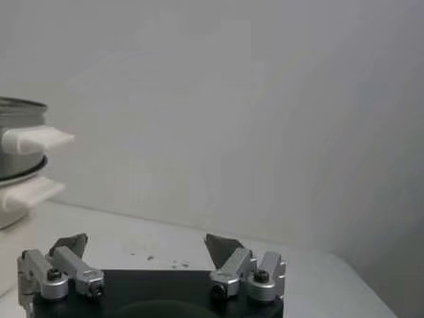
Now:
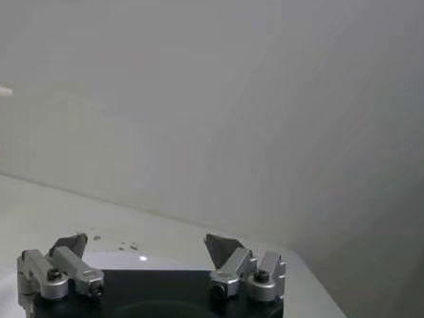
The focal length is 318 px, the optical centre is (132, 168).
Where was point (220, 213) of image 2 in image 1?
[261, 224]
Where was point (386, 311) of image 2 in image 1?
out of view
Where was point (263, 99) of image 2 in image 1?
[295, 114]
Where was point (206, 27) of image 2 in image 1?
[234, 51]
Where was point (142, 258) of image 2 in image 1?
hidden
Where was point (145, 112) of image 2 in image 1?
[182, 134]
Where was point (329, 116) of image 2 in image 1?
[363, 124]
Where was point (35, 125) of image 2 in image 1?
[79, 155]
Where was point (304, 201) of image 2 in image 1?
[345, 208]
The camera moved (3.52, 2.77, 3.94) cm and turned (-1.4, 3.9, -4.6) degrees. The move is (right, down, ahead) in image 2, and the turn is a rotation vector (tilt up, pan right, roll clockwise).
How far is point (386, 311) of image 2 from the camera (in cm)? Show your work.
Match in image 1: out of view, so can't triangulate
Depth ~ 56.3 cm
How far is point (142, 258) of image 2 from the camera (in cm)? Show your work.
Match in image 1: hidden, so can't triangulate
Depth ~ 42.7 cm
